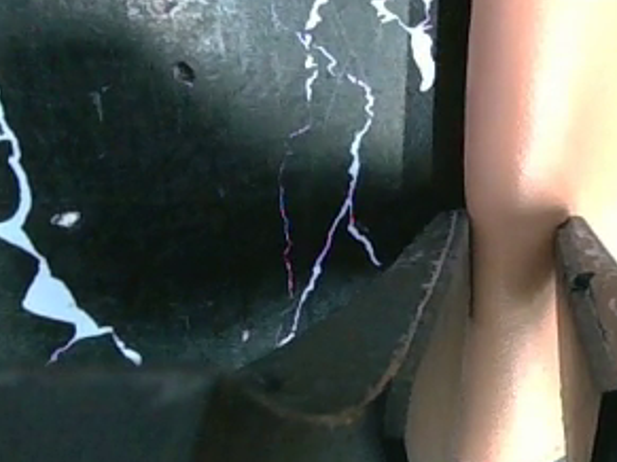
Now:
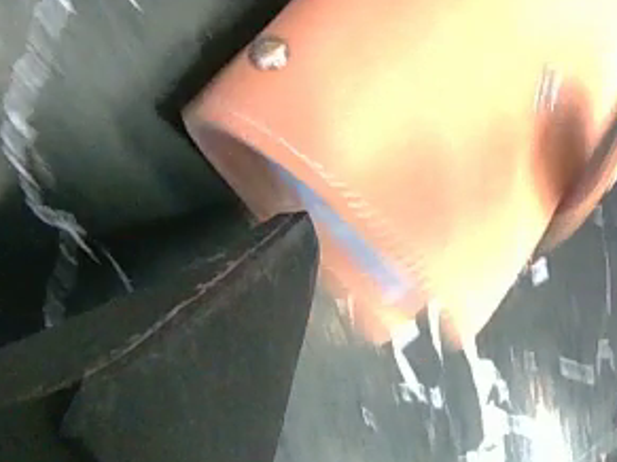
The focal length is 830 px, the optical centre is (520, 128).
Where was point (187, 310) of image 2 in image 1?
on the gripper
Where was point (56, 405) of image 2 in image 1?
on the gripper
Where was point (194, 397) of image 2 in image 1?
on the gripper
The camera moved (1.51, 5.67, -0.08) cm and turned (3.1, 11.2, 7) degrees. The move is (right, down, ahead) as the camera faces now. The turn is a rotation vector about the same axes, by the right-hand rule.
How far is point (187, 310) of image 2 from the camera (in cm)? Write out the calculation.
Match in image 1: it moves with the camera, so can't triangulate
Depth by eye ≈ 9.7 cm
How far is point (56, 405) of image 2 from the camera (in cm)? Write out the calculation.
Match in image 1: it moves with the camera, so can't triangulate
Depth by eye ≈ 6.8 cm
